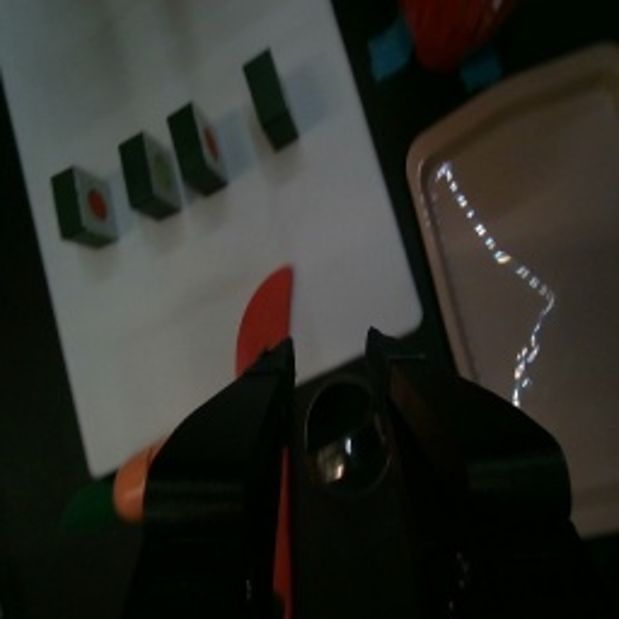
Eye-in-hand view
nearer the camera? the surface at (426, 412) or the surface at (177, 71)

surface at (426, 412)

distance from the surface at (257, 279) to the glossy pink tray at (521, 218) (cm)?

18.4

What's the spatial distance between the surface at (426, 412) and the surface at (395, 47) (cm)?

23.8

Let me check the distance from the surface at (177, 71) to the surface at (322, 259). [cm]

15.8

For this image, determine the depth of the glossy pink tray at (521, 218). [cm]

25.1

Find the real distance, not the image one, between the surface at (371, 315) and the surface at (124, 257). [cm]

19.1

